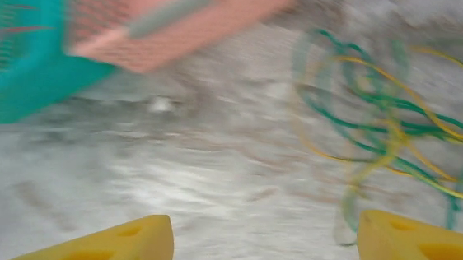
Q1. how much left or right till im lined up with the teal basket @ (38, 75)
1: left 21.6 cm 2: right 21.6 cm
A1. 1

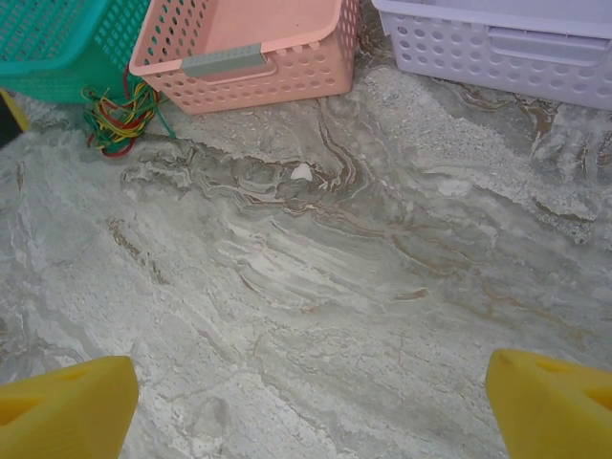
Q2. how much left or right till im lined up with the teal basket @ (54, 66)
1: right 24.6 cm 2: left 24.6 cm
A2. 2

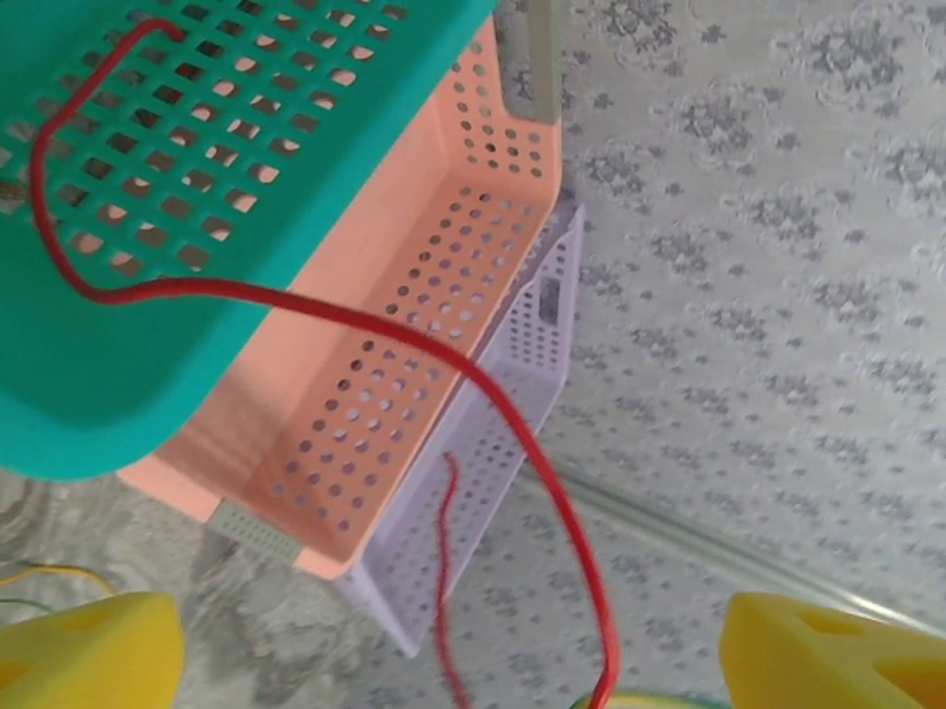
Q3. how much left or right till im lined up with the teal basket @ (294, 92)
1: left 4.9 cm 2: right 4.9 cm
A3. 1

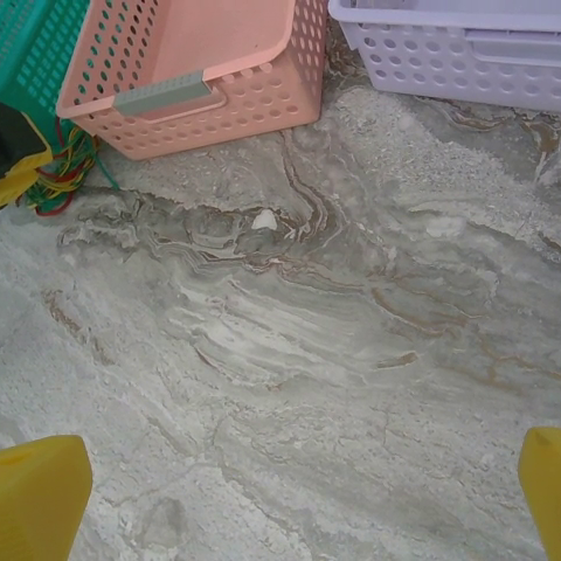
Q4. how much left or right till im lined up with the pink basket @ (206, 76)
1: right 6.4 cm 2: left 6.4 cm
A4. 2

